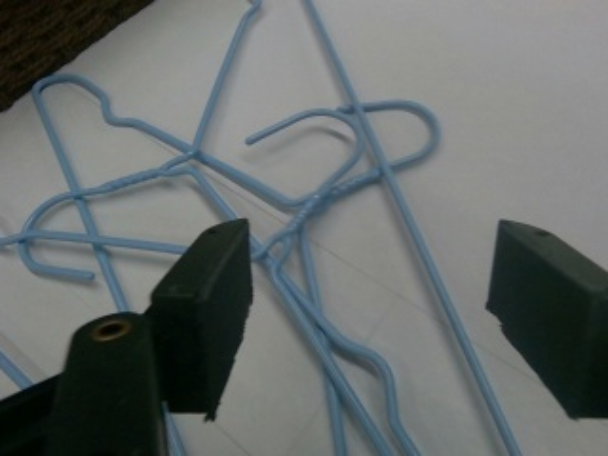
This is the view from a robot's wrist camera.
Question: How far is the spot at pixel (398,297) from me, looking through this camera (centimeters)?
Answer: approximately 19.1 centimetres

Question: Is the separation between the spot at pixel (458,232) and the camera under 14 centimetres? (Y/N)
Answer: N

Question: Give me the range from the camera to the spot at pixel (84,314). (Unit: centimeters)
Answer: approximately 21.2 centimetres

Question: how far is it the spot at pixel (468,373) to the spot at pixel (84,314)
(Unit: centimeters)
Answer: approximately 18.4 centimetres

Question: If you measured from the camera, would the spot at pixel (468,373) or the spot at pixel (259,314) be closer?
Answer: the spot at pixel (468,373)

